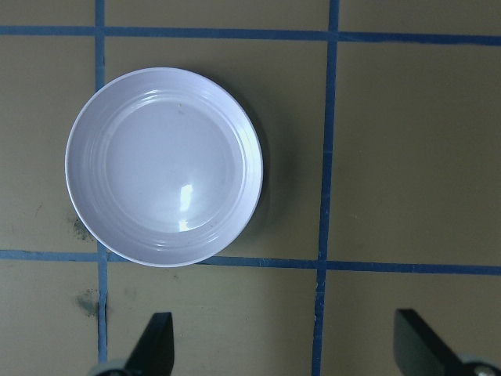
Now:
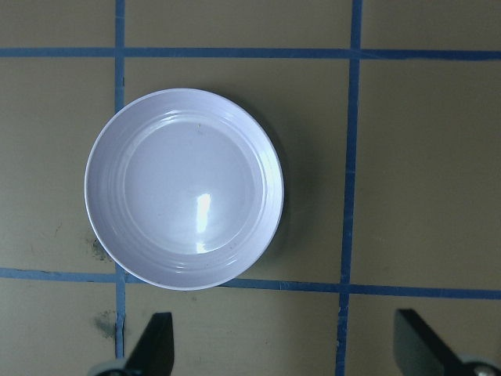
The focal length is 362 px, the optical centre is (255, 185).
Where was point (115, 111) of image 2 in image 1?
[95, 90]
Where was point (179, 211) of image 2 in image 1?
[161, 190]
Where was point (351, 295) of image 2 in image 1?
[328, 271]
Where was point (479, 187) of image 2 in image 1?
[450, 167]
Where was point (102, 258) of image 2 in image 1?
[83, 238]
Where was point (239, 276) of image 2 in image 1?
[220, 254]
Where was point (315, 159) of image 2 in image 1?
[294, 139]
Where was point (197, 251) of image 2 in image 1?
[179, 229]
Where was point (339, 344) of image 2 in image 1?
[316, 318]
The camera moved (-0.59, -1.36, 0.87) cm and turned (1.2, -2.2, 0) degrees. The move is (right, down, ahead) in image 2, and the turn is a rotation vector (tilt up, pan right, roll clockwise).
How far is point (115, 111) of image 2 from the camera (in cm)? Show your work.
Same point in image 1: (95, 90)
Lens distortion: small
Corrected for the turn = (95, 90) rotated by (-1.2, 2.2, 0) degrees = (112, 100)
Disparity in y = 100 − 111 = -11 px
Pixels from centre = 100 − 185 = -85 px
Depth = (focal length × move down − pixels from centre × move ahead) ÷ disparity = (362 × (-1.36) − (-85) × 0.87) ÷ (-11) = (-492.32 − (-73.95)) ÷ (-11) = -418.37 ÷ (-11) = 38.0 cm
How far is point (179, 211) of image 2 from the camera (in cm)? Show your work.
Same point in image 1: (161, 190)
Lens distortion: small
Corrected for the turn = (161, 190) rotated by (-1.2, 2.2, 0) degrees = (176, 198)
Disparity in y = 198 − 211 = -13 px
Pixels from centre = 198 − 185 = 13 px
Depth = (focal length × move down − pixels from centre × move ahead) ÷ disparity = (362 × (-1.36) − 13 × 0.87) ÷ (-13) = (-492.32 − 11.31) ÷ (-13) = -503.63 ÷ (-13) = 38.7 cm
